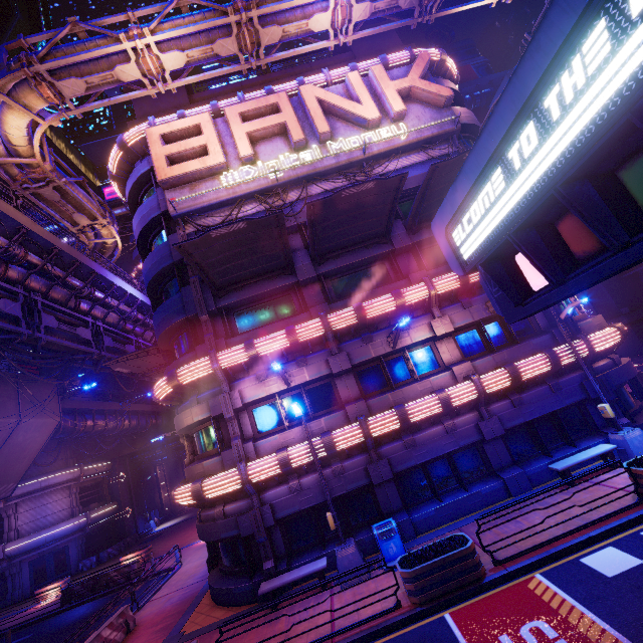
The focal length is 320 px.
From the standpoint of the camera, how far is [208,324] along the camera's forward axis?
1480cm

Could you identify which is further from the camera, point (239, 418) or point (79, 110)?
point (79, 110)

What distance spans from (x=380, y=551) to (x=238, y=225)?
12447 millimetres

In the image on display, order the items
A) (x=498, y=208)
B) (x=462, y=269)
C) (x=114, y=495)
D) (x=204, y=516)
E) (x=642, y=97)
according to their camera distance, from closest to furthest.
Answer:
(x=642, y=97), (x=498, y=208), (x=462, y=269), (x=204, y=516), (x=114, y=495)

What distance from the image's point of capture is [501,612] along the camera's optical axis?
7578 millimetres

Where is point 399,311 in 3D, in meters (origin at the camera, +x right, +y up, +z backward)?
(3.54, 0.43, -14.62)

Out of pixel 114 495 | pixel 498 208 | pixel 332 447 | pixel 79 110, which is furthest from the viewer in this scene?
pixel 114 495

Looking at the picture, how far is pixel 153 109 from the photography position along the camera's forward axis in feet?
68.9

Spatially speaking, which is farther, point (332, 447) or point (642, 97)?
point (332, 447)

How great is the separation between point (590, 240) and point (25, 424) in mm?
25399

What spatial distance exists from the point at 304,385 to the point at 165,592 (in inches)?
523

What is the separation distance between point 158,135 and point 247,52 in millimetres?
6404

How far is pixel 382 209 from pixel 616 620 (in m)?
13.6

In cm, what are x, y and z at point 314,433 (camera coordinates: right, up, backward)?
(-28, -472, -1355)

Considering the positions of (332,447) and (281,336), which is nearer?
(332,447)

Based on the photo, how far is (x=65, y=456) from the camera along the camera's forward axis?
32.5 meters

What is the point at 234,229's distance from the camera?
11.7 m

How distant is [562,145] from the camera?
2.33 meters

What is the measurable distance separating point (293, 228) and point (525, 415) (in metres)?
13.6

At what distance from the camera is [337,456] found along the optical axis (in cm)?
1327

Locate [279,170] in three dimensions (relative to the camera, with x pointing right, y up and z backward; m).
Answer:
(-2.00, 7.26, -15.45)

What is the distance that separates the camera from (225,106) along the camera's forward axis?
16469mm

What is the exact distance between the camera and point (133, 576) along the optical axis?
2109 centimetres
